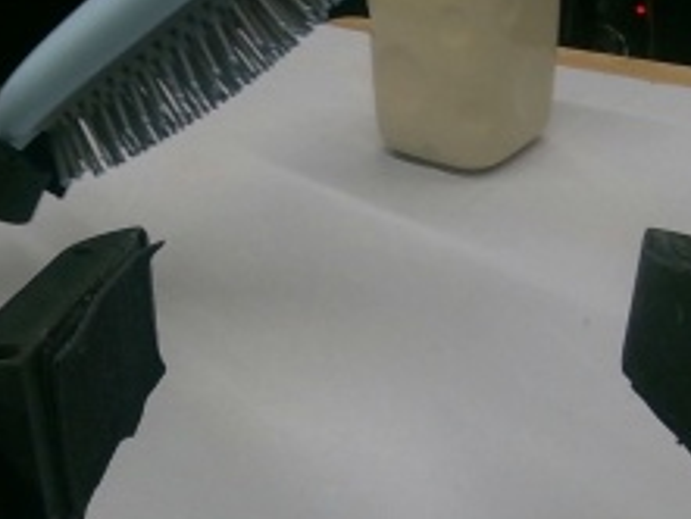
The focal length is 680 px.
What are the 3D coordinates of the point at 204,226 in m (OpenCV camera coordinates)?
(-0.071, -0.017, 0.341)

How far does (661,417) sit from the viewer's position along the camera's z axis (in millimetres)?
93

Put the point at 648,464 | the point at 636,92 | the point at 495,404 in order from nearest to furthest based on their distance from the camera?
1. the point at 648,464
2. the point at 495,404
3. the point at 636,92

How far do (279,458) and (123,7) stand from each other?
0.138m

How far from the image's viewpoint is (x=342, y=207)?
1.131 ft

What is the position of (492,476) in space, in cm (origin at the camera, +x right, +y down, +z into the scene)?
(4.3, 6.4, 20.0)

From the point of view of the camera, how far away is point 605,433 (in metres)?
0.209

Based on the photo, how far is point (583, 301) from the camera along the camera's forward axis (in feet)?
0.867

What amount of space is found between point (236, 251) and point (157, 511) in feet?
0.469

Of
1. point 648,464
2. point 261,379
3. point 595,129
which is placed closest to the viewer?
point 648,464

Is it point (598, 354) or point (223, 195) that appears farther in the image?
point (223, 195)

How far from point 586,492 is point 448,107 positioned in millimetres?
207

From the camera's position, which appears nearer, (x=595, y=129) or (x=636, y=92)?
(x=595, y=129)

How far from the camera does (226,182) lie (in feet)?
1.256

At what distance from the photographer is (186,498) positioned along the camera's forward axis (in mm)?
203

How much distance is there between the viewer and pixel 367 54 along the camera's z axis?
0.565m

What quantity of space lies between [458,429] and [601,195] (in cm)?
17.0

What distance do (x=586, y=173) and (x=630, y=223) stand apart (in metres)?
0.053

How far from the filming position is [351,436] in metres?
0.217

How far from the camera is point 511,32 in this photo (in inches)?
12.72

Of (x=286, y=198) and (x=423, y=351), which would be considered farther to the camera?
(x=286, y=198)

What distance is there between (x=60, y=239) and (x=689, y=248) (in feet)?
1.036

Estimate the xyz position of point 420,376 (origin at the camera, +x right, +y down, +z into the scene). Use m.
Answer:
(0.026, 0.041, 0.237)
